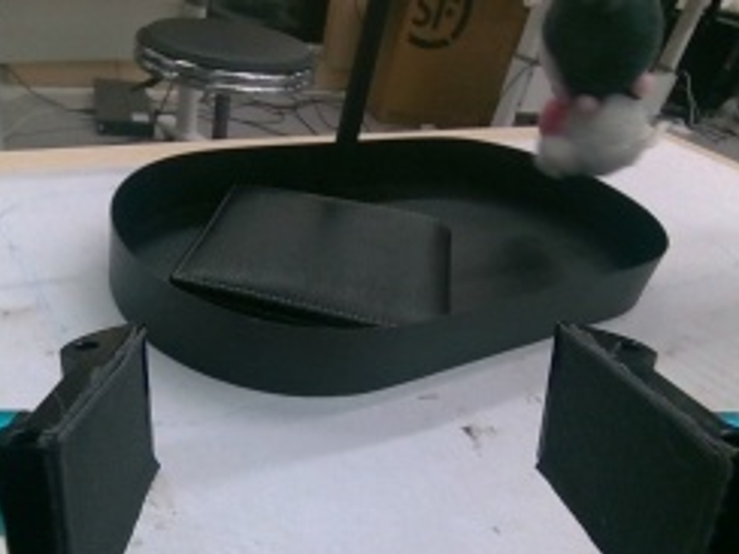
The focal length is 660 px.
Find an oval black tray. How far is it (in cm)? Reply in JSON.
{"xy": [561, 246], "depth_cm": 38.3}
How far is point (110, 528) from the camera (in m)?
0.086
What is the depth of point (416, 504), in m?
0.209
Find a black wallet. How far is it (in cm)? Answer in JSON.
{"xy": [301, 258], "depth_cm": 28.7}
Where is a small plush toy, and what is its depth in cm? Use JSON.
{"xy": [592, 140], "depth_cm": 33.8}
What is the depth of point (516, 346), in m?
0.285
